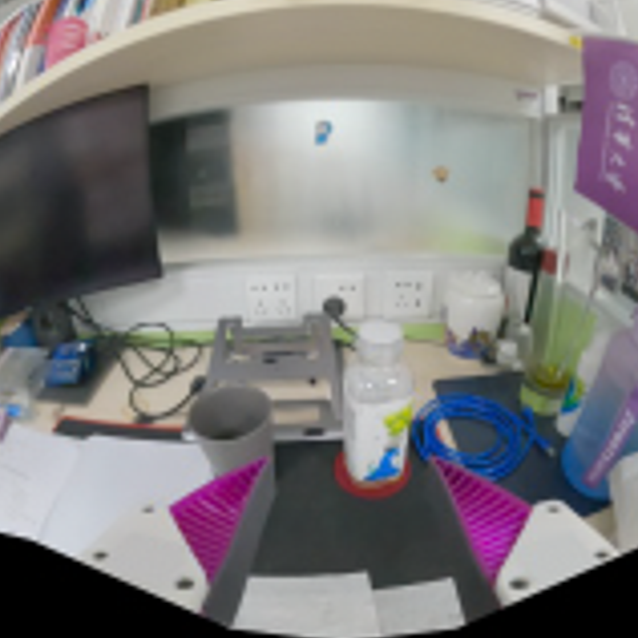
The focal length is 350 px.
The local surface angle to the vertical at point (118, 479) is 90°.
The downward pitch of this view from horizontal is 27°.
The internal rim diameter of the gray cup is 7.7 cm.
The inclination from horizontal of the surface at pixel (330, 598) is 1°.
